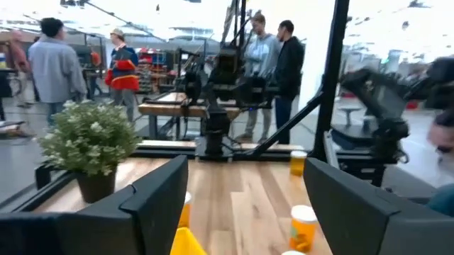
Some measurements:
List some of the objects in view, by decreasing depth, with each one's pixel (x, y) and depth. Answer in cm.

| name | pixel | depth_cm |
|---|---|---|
| wooden workbench | [147, 109] | 170.2 |
| orange pill bottle | [297, 159] | 67.0 |
| wooden workbench | [237, 207] | 50.0 |
| potted plant | [88, 139] | 42.4 |
| orange pill bottle | [304, 221] | 37.0 |

